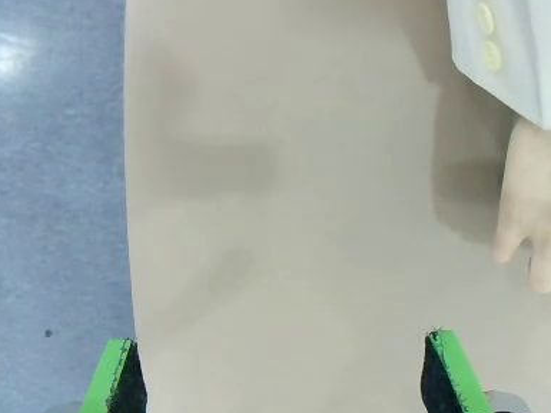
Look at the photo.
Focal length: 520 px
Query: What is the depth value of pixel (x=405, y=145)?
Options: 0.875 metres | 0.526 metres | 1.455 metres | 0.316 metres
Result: 0.316 metres
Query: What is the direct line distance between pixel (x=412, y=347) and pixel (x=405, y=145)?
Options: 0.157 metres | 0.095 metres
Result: 0.157 metres
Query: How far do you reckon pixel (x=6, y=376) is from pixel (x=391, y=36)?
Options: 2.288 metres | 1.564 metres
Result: 1.564 metres
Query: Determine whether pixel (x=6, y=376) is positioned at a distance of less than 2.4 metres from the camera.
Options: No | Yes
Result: Yes
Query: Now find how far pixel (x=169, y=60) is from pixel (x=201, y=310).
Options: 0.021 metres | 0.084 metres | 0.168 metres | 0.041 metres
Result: 0.168 metres
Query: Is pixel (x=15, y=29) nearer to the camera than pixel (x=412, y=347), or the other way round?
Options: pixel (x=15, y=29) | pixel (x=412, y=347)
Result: pixel (x=412, y=347)
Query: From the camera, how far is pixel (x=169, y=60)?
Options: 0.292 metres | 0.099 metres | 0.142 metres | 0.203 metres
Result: 0.292 metres
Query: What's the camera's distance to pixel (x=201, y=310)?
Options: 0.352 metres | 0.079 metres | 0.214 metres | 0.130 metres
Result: 0.352 metres
